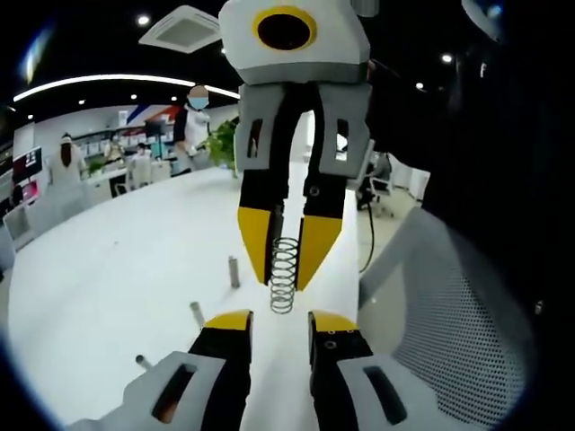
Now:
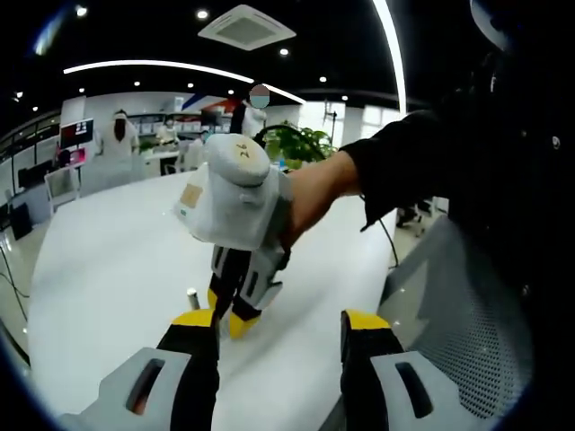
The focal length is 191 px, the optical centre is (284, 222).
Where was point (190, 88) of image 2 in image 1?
[134, 99]
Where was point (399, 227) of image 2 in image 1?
[359, 211]
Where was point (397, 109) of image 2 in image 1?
hidden
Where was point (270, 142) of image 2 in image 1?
[212, 146]
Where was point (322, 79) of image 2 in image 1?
hidden
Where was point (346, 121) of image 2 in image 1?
hidden
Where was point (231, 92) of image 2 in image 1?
[174, 98]
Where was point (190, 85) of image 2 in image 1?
[133, 97]
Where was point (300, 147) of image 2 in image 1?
hidden
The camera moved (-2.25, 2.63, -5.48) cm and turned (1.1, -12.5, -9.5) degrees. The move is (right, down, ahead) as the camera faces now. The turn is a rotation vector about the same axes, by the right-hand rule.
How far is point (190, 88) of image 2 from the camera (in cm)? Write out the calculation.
In image 1: (134, 99)
Lens distortion: too large to triangulate
Estimated depth ≈ 363.8 cm
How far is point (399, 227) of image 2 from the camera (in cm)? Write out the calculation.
In image 1: (359, 211)
Lens distortion: too large to triangulate
Estimated depth ≈ 268.7 cm
